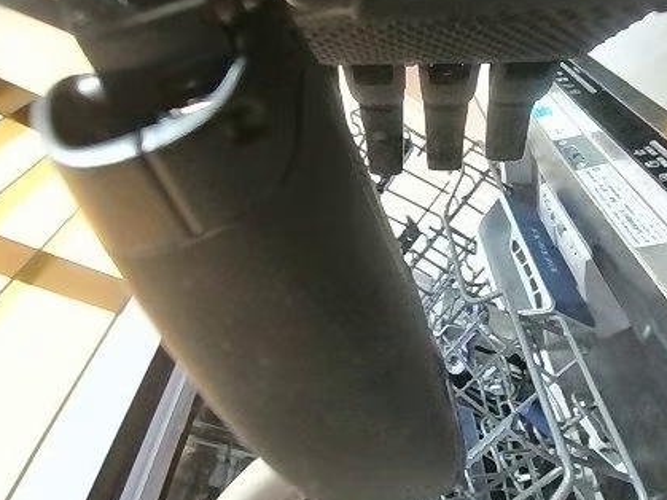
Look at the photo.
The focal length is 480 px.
closer to camera (the spot at (x=339, y=183) vs the spot at (x=352, y=56))	the spot at (x=339, y=183)
the spot at (x=339, y=496) camera range	3.2 inches
distance between the spot at (x=339, y=183) and the spot at (x=352, y=56)	1.3 inches
